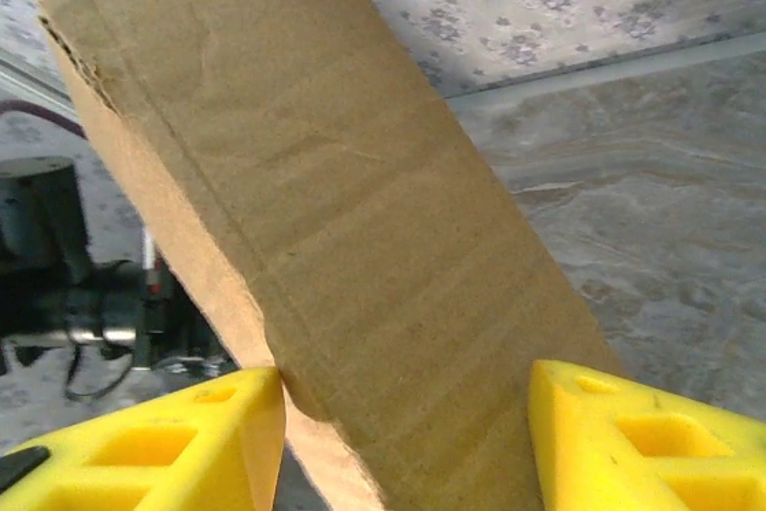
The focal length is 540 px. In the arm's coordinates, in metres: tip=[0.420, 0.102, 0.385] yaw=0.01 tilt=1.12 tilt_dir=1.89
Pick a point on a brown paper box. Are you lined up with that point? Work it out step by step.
Brown paper box: pixel (309, 185)
Going straight down, the gripper lands at: (406, 389)
Offset right in the picture ≈ -0.001 m
Offset up in the picture ≈ 0.029 m
Picture right, in the arm's axes = (cos(yaw), sin(yaw)) = (cos(0.01), sin(0.01)) = (1.000, 0.010)
Picture up, in the arm's axes = (-sin(yaw), cos(yaw)) = (-0.010, 1.000)
Move = offset right · picture right + offset up · picture up = -0.001 · (1.000, 0.010) + 0.029 · (-0.010, 1.000) = (-0.001, 0.029) m
Target = tip + move = (0.420, 0.102) + (-0.001, 0.029) = (0.419, 0.131) m
Distance to move = √((-0.001)² + 0.029²) = 0.029 m
Lined up (within 0.02 m)? 0.029 ≥ 0.02, so no
